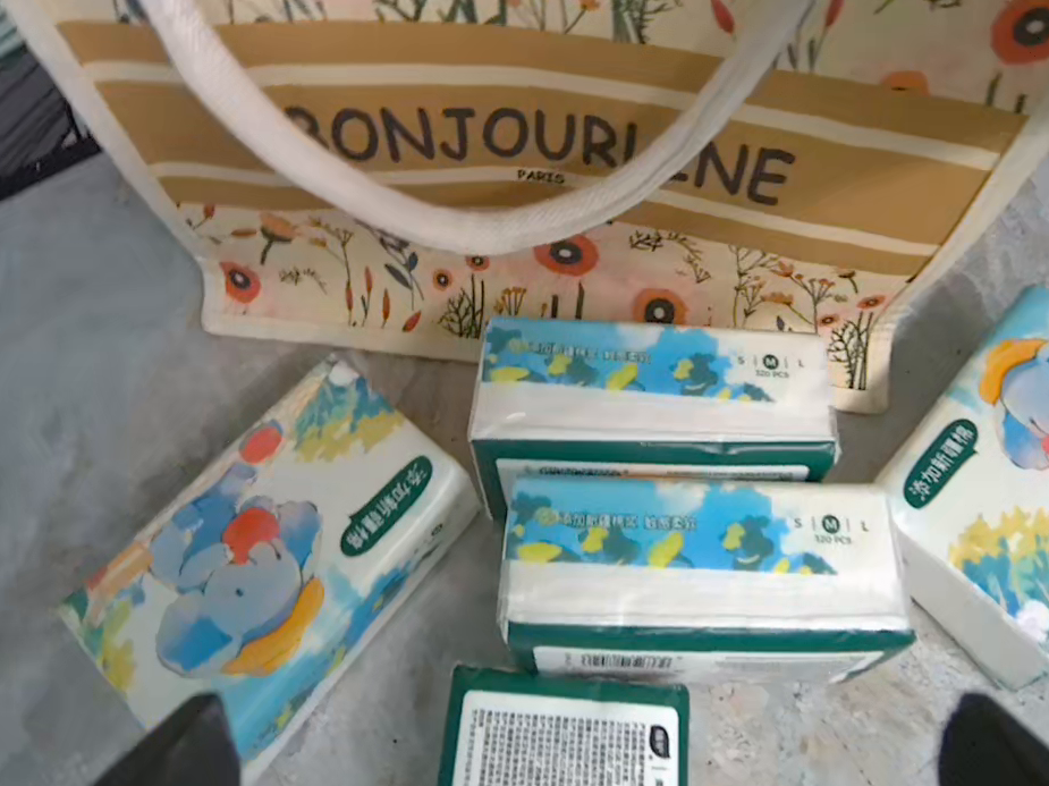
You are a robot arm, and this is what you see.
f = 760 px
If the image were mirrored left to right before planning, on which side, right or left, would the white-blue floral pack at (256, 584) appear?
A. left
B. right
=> B. right
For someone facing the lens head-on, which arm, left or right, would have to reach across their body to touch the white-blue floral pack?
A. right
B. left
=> B. left
